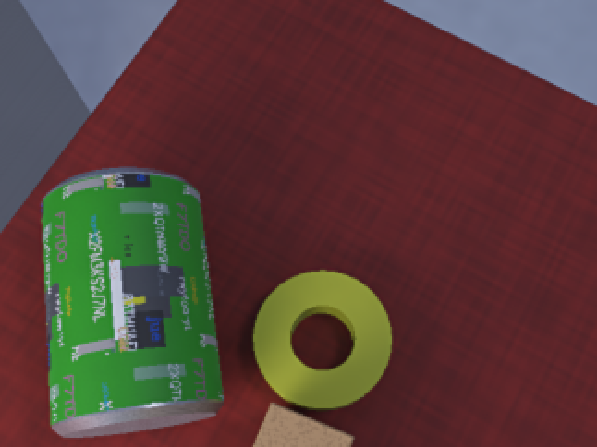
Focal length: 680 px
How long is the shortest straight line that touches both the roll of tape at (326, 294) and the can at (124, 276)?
2 centimeters.
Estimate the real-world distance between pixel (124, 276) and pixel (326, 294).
10 centimeters.
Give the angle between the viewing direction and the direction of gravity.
19°.
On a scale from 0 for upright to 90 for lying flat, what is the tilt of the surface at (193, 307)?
32°.
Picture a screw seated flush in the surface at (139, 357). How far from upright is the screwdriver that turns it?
15°.
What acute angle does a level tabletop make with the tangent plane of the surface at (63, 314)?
37°.
